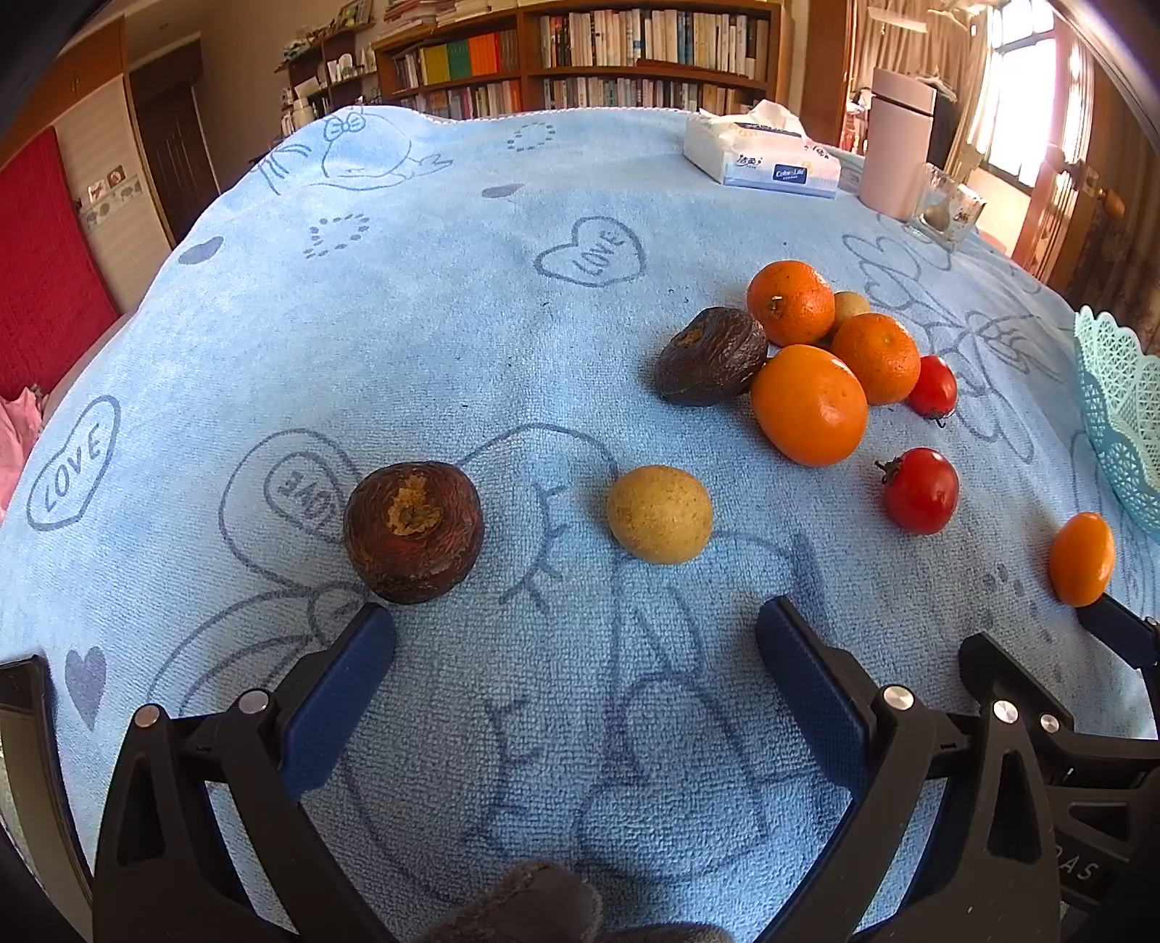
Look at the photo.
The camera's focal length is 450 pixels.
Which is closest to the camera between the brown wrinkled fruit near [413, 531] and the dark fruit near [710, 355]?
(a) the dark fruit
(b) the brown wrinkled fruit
(b)
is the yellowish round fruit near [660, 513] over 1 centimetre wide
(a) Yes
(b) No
(a)
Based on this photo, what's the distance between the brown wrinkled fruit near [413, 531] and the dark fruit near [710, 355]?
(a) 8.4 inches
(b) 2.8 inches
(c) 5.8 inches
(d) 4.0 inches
(d)
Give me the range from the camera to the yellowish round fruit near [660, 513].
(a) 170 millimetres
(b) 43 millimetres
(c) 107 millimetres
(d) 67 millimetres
(c)
